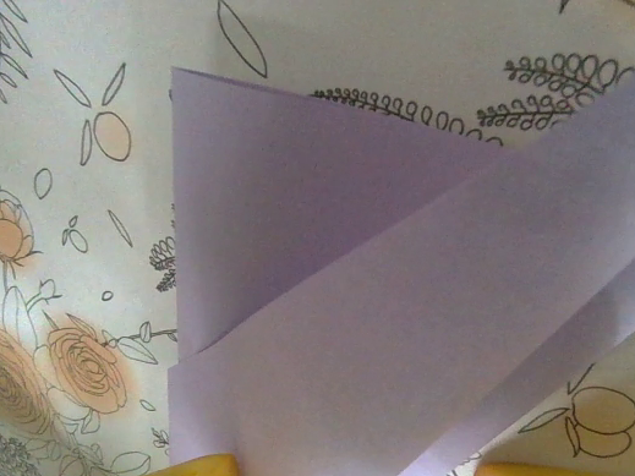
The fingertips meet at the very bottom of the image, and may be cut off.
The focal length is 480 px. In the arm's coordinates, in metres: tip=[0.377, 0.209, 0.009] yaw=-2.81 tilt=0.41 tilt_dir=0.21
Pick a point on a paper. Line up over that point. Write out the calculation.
Paper: at (390, 339)
Going straight down, the gripper lands at: (369, 475)
Gap right in the picture: about 0.005 m
Gap up in the picture: about 0.032 m
Picture right, in the arm's axes = (cos(yaw), sin(yaw)) = (cos(-2.81), sin(-2.81)) = (-0.946, -0.326)
Picture up, in the arm's axes = (-sin(yaw), cos(yaw)) = (0.326, -0.946)
Move = gap right * picture right + gap up * picture up = 0.005 * (-0.946, -0.326) + 0.032 * (0.326, -0.946) = (0.006, -0.032) m
Goal = tip + move = (0.377, 0.209) + (0.006, -0.032) = (0.383, 0.177) m
Length of the move = sqrt(0.006^2 + (-0.032)^2) = 0.033 m
Lined up before moving (within 0.02 m)? 0.033 >= 0.02, so no
